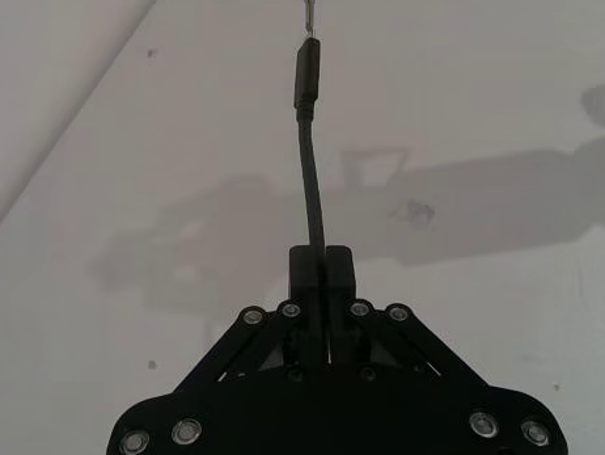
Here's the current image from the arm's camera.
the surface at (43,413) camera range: 29.5 cm.
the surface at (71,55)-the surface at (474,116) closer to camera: The surface at (474,116).
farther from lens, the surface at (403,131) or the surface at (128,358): The surface at (403,131).
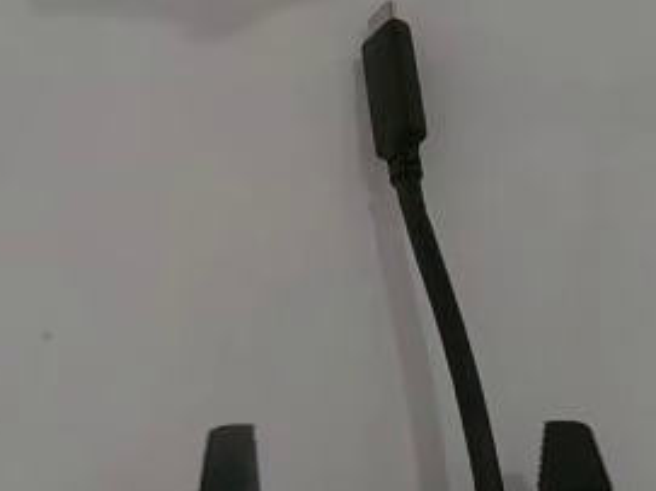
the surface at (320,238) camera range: 19.6 cm.
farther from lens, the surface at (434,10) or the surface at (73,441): The surface at (434,10).
